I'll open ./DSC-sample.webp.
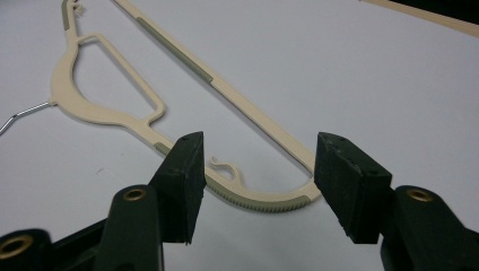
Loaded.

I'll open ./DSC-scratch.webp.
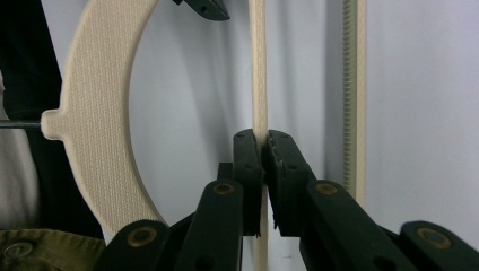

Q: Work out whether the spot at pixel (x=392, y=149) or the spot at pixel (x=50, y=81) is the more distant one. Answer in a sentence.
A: Given the spot at pixel (x=392, y=149) and the spot at pixel (x=50, y=81), the farther one from the lens is the spot at pixel (x=50, y=81).
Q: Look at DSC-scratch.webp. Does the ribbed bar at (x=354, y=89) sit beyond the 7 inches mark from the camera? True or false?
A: false
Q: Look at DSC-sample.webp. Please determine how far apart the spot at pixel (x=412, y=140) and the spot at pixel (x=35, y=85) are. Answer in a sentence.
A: In the real scene, the spot at pixel (x=412, y=140) and the spot at pixel (x=35, y=85) are separated by 13.5 inches, point to point.
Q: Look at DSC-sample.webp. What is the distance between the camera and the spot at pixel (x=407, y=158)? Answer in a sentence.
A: Measured from the camera, the spot at pixel (x=407, y=158) is 7.4 inches away.
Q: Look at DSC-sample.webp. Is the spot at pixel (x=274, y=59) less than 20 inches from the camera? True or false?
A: true
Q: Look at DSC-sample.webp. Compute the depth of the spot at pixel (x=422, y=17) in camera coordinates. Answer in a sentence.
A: The camera is separated from the spot at pixel (x=422, y=17) by 13.0 inches.
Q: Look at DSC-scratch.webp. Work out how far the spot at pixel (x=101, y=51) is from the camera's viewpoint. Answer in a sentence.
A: The spot at pixel (x=101, y=51) is at a depth of 3.2 inches.
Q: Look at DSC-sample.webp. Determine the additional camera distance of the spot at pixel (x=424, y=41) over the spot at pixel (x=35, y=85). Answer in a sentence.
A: The distance from the camera to the spot at pixel (x=424, y=41) exceeds that to the spot at pixel (x=35, y=85) by 2.4 inches.
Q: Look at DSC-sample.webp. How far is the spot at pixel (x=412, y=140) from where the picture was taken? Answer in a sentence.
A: In camera coordinates, the spot at pixel (x=412, y=140) has a depth of 7.8 inches.
